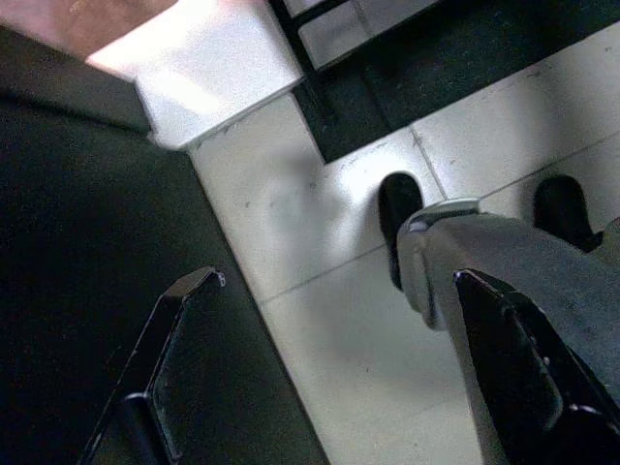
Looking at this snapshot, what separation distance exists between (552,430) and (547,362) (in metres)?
0.01

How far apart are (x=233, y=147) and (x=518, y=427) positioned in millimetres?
634

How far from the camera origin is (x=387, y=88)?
0.61 metres

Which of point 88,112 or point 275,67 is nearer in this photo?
point 88,112

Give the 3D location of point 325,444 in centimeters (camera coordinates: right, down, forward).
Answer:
(2.1, 39.1, 72.7)

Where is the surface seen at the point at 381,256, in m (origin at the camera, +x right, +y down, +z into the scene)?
(0.112, 0.040, 0.662)

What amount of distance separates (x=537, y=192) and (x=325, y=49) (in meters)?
0.39

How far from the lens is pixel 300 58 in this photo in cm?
48.7

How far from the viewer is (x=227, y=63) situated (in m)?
0.61

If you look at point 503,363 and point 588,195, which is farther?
point 588,195

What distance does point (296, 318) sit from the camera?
0.70m

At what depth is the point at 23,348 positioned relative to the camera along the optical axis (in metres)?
0.28

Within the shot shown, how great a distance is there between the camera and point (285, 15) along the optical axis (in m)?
0.45

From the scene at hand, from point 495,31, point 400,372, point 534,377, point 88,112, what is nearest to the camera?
point 534,377

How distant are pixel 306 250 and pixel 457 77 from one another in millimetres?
360

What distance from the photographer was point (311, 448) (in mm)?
679

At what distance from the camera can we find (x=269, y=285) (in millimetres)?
693

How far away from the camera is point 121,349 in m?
0.08

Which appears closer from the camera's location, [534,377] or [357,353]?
[534,377]

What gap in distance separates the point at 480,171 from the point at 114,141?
21.03 inches

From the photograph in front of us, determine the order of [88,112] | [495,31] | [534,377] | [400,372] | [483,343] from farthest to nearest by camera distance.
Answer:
[400,372] > [495,31] > [88,112] > [483,343] > [534,377]

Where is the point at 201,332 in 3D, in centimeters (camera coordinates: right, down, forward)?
(-2.6, 2.4, 9.3)

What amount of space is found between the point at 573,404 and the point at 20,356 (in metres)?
0.33
